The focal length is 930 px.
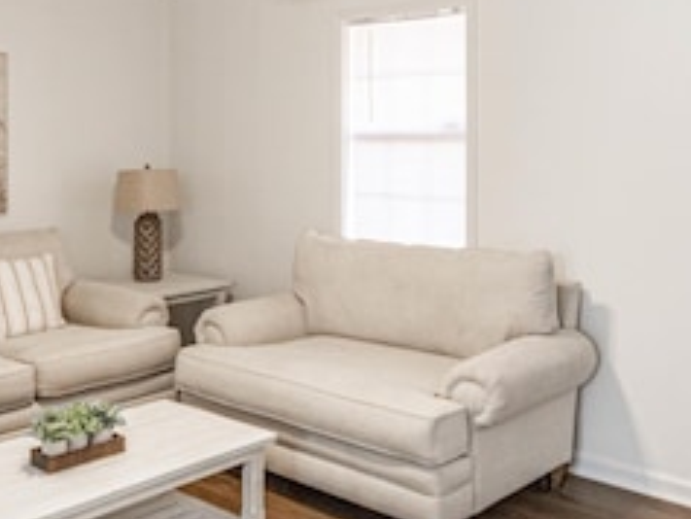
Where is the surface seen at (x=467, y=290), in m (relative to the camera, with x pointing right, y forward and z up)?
(0.51, 4.07, -0.13)

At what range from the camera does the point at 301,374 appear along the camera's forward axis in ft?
12.2

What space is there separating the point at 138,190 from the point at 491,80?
201 centimetres

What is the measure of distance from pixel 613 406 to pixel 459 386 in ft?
3.20

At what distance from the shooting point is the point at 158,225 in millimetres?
5251

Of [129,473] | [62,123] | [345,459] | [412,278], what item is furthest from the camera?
[62,123]

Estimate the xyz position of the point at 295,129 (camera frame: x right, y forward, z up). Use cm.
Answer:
(-28, 501, 70)

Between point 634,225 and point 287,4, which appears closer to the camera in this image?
point 634,225

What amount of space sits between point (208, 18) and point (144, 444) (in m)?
3.10

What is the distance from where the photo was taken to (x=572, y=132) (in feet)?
13.3

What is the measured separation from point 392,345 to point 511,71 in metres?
1.34

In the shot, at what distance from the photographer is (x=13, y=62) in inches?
189

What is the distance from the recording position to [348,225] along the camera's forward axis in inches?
194

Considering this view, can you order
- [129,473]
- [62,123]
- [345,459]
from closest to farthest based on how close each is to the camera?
[129,473]
[345,459]
[62,123]

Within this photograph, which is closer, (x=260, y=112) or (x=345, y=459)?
(x=345, y=459)

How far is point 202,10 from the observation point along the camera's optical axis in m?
5.39

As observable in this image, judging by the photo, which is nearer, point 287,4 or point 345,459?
point 345,459

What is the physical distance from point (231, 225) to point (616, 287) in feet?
7.47

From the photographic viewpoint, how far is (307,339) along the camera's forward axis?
175 inches

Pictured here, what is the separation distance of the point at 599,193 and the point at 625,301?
0.46 metres

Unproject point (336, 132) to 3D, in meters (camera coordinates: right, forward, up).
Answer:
(-0.06, 4.84, 0.66)

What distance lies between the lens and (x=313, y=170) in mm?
4977

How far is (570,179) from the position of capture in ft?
13.4
